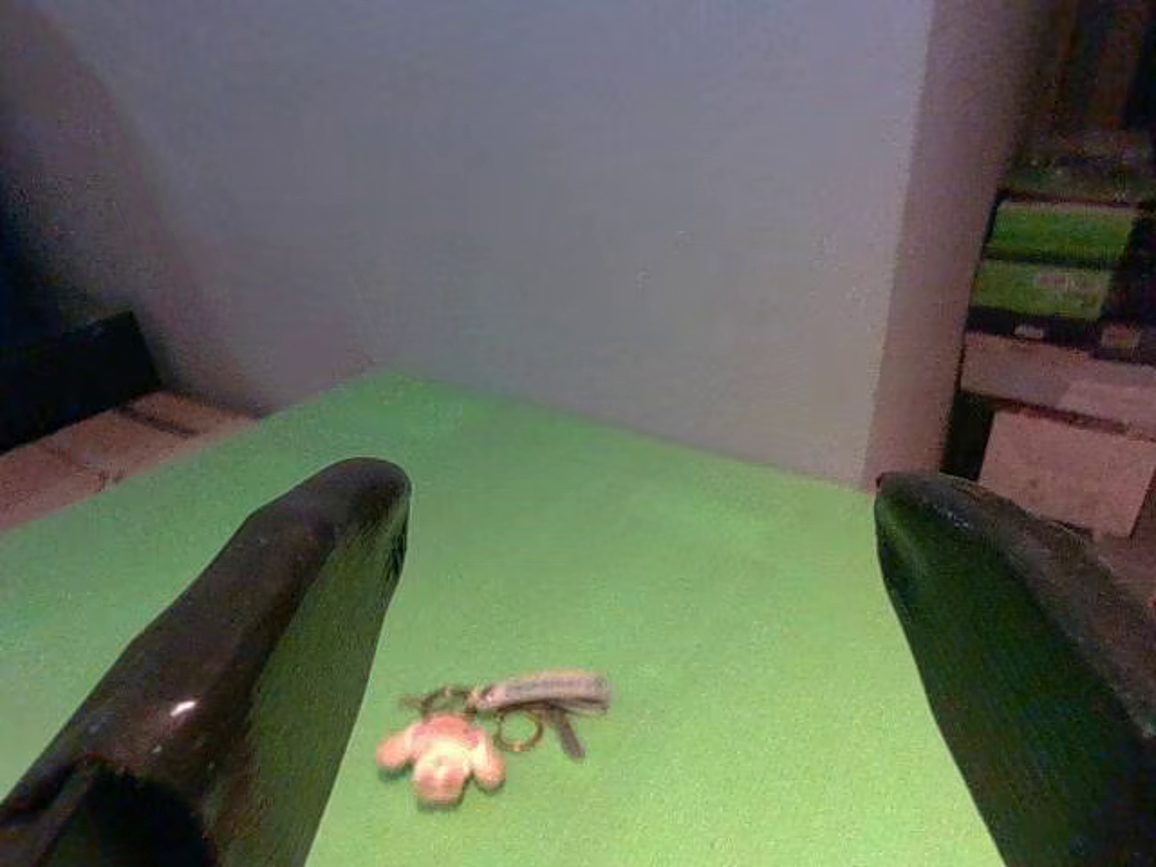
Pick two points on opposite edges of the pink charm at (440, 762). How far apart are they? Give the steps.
True size: about 3.7 cm
Edge pixels: (419, 720), (459, 799)
Size in pixels = sqrt((459 - 419)^2 + (799 - 720)^2) = 89 px
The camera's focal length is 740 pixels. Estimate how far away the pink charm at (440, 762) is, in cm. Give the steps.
Distance from the camera = focal length * true size / size in pixels = 740 * 3.7 / 89 = 30.8 cm
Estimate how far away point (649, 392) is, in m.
0.559
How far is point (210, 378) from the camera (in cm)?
88.7
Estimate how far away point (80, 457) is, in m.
0.796
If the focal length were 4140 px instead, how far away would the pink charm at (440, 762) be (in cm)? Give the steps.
Distance from the camera = focal length * true size / size in pixels = 4140 * 3.7 / 89 = 172.1 cm
